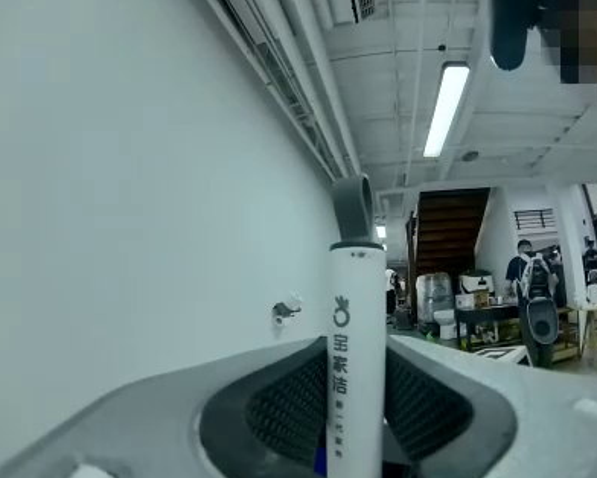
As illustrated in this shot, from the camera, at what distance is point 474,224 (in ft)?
11.174

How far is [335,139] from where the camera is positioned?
2.158 meters

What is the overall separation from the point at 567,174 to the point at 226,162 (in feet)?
16.017

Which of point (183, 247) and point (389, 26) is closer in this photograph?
point (183, 247)

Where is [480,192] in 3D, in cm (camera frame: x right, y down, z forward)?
(306.3, -78.2, 307.7)

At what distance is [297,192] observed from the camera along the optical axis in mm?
2205

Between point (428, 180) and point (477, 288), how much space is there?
2.083 meters

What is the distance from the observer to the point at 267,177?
1688 mm

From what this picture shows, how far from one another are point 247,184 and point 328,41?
1.250 m

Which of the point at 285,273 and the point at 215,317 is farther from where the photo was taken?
the point at 285,273

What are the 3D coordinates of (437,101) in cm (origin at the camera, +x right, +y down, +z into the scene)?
(103.6, -108.8, 138.5)

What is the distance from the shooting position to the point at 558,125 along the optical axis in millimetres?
1494

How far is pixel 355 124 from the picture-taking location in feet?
7.609

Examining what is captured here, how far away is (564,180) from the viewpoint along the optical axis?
2103 millimetres

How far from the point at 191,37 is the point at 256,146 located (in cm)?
79.0

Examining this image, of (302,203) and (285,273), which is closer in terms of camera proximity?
(285,273)

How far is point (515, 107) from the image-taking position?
152.3 cm

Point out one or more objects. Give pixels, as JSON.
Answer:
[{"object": "handle", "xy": [354, 340]}]
